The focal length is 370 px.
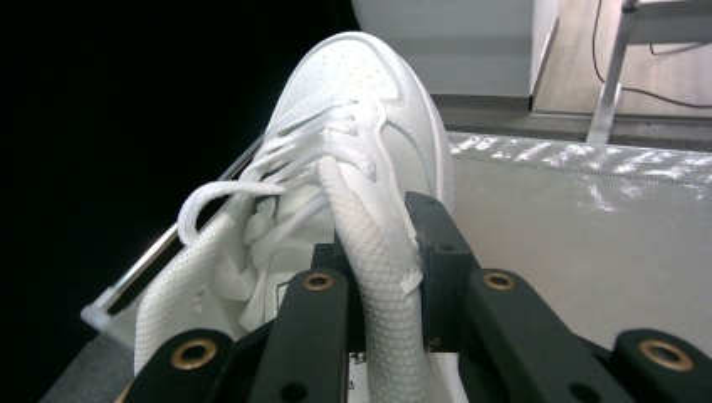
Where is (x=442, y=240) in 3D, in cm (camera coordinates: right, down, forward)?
(1.9, 0.9, 8.0)

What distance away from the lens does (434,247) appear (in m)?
0.076

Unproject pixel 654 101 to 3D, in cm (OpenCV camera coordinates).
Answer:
(119.1, -39.6, 144.3)

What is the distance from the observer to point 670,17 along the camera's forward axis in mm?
1196

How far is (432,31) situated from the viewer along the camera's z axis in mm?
1552

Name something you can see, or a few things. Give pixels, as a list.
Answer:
- white sneaker (361, 108)

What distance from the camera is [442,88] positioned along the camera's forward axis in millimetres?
1734

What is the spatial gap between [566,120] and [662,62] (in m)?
0.552

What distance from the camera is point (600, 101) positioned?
1.464 metres

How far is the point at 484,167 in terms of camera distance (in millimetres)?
282

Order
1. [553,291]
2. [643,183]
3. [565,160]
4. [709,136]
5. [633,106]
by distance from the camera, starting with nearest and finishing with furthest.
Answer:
[553,291]
[643,183]
[565,160]
[709,136]
[633,106]

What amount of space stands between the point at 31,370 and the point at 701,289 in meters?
1.423

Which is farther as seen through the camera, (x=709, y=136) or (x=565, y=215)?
(x=709, y=136)

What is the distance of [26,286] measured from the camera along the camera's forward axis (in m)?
0.910

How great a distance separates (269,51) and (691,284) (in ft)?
4.274

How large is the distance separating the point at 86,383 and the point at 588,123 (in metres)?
1.942

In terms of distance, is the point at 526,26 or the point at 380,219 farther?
the point at 526,26

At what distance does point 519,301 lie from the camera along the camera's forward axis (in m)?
0.065
